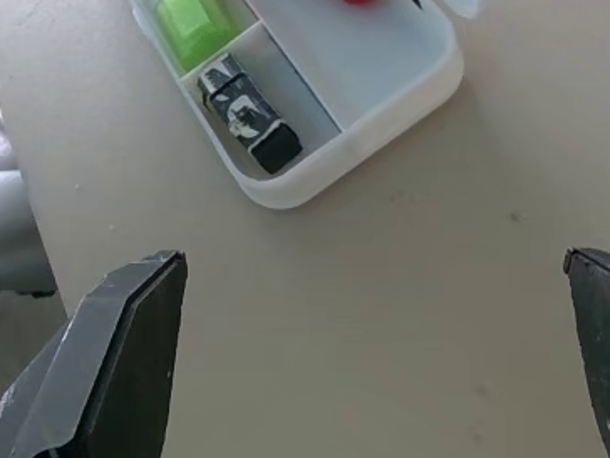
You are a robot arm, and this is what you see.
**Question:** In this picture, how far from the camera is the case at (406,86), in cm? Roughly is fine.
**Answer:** 19

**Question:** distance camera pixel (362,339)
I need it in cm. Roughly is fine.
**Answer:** 18

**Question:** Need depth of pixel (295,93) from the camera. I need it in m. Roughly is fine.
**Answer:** 0.21

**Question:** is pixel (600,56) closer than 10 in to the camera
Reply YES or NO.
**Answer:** YES

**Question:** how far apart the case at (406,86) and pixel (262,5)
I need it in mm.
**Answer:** 72

